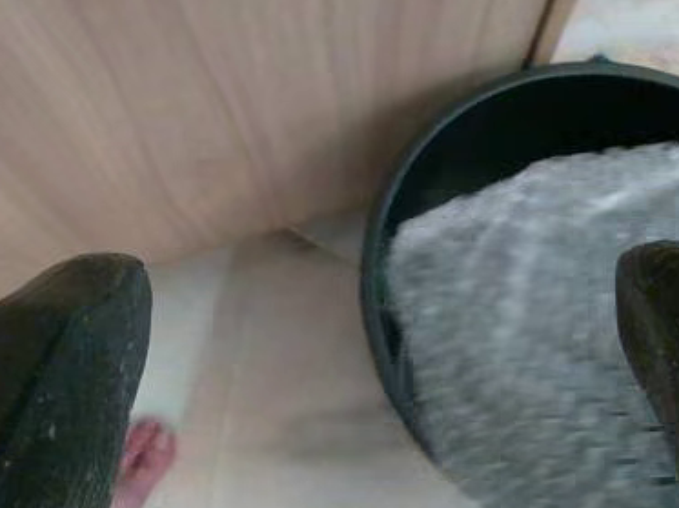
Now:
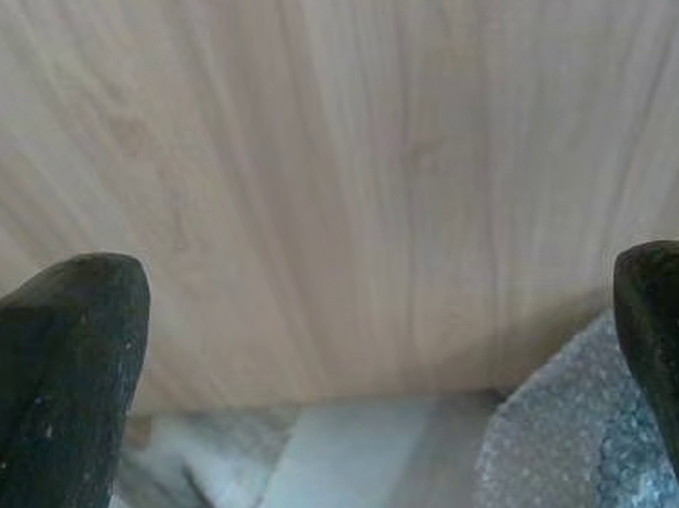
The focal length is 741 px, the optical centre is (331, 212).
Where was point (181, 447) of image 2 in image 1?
out of view
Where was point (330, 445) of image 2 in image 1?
hidden
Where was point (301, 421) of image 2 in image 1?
hidden
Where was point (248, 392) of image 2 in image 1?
hidden
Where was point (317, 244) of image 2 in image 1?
[6, 118]
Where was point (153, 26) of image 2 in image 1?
out of view
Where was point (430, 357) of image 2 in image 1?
[203, 212]
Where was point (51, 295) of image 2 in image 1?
on the gripper
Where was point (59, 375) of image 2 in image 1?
on the gripper
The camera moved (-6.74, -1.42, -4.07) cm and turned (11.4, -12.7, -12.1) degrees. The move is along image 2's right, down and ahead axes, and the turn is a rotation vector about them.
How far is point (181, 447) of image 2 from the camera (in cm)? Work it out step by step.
Same point in image 1: out of view, so can't triangulate
Depth ≈ 72.1 cm
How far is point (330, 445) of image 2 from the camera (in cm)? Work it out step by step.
Same point in image 1: hidden, so can't triangulate
Depth ≈ 69.9 cm
